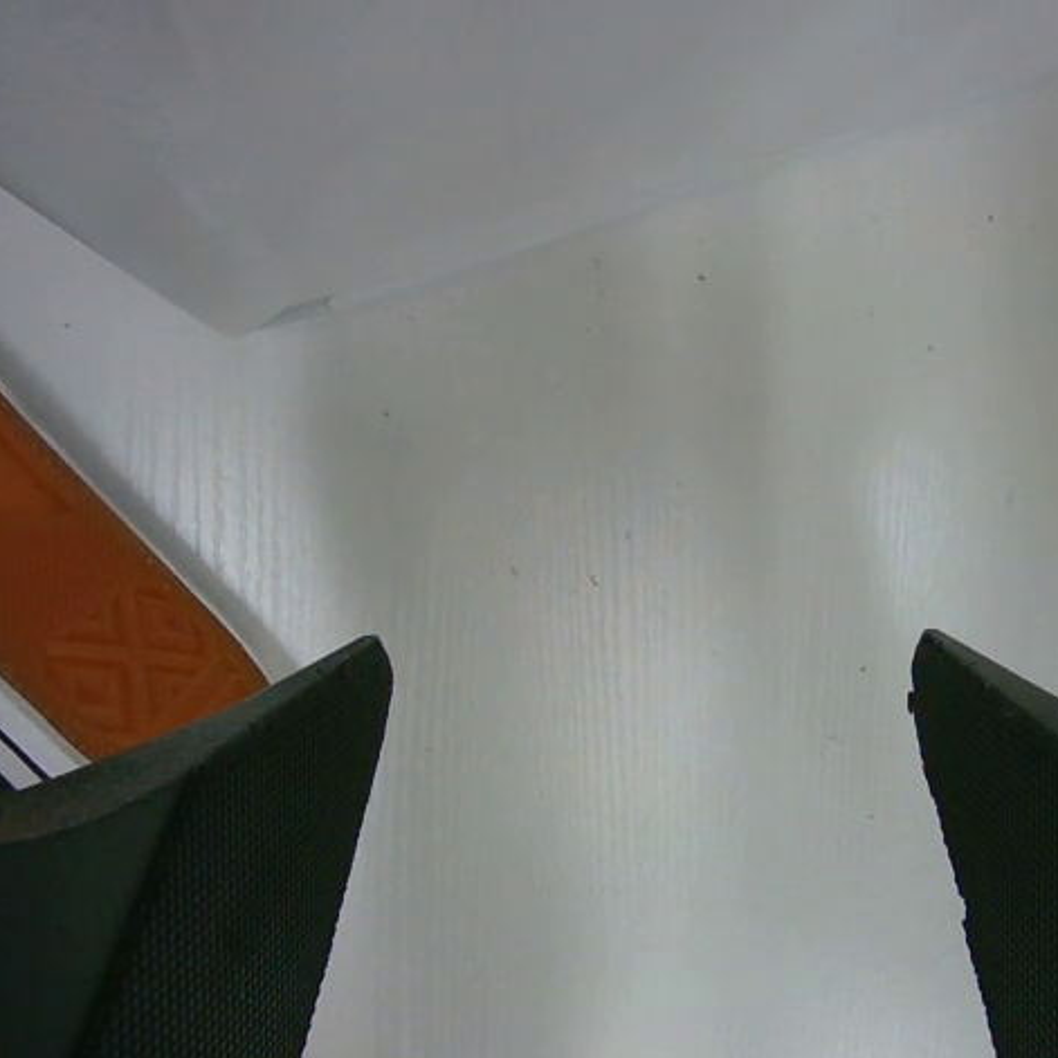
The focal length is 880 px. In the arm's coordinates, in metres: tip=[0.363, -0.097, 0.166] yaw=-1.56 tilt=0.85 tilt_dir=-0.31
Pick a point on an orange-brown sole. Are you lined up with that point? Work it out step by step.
Orange-brown sole: pixel (39, 578)
Going straight down, the gripper lands at: (493, 562)
Error right in the image ≈ -0.119 m
Error up in the image ≈ 0.005 m
Image right, in the arm's axes = (cos(yaw), sin(yaw)) = (cos(-1.56), sin(-1.56)) = (0.011, -1.000)
Image up, in the arm's axes = (-sin(yaw), cos(yaw)) = (1.000, 0.011)
Move = error right × image right + error up × image up = -0.119 × (0.011, -1.000) + 0.005 × (1.000, 0.011) = (0.004, 0.119) m
Target = tip + move = (0.363, -0.097) + (0.004, 0.119) = (0.367, 0.022) m
Distance to move = √(0.004² + 0.119²) = 0.119 m
Lined up (within 0.02 m)? 0.119 ≥ 0.02, so no
